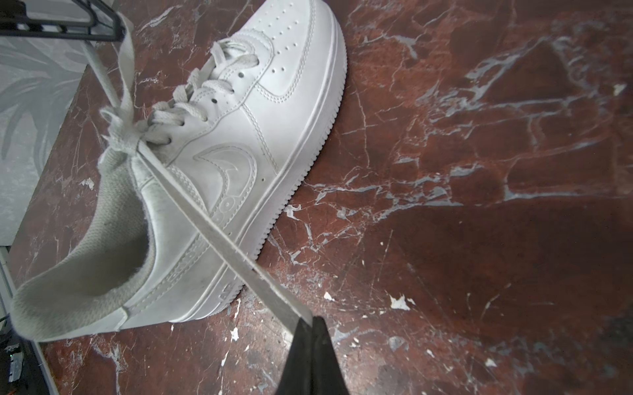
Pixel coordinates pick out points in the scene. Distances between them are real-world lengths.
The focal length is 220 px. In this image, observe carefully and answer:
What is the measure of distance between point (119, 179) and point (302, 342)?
137mm

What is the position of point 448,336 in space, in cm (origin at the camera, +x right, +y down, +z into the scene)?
(8.5, 7.8, 13.5)

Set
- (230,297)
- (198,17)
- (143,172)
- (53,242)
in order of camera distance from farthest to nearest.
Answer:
(53,242), (198,17), (230,297), (143,172)

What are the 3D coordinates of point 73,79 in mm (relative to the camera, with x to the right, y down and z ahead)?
(-539, -259, 511)

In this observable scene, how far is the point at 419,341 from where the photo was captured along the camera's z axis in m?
0.140

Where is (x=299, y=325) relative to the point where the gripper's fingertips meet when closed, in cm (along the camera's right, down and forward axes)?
(-0.2, -0.5, -0.9)

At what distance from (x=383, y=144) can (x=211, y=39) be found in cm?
27.6

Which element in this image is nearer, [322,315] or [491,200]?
[491,200]

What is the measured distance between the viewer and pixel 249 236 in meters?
0.174

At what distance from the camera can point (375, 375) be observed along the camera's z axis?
0.482ft

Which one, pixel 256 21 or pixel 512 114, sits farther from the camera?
pixel 256 21

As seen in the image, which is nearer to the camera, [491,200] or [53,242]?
[491,200]

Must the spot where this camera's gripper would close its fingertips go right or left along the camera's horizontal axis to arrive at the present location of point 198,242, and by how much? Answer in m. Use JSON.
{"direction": "left", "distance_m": 0.066}

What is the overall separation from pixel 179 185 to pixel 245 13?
258 mm

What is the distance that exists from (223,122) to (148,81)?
1.004 feet

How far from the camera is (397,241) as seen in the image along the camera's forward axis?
6.16 inches

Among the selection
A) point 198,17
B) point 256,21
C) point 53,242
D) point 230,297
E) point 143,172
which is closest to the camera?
point 143,172

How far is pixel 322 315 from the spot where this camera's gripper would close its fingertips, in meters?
0.082

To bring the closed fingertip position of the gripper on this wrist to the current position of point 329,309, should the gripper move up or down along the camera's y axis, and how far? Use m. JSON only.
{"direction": "down", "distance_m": 0.027}

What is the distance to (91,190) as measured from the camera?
364 millimetres

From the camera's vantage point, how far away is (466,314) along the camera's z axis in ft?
0.437

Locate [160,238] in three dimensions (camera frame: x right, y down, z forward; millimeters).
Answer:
(-82, 21, 124)

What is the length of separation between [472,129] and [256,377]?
238 mm

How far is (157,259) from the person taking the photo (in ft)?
0.410

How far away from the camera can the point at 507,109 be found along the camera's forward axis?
14.3cm

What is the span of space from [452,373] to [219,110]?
0.210m

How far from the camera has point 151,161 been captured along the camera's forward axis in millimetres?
122
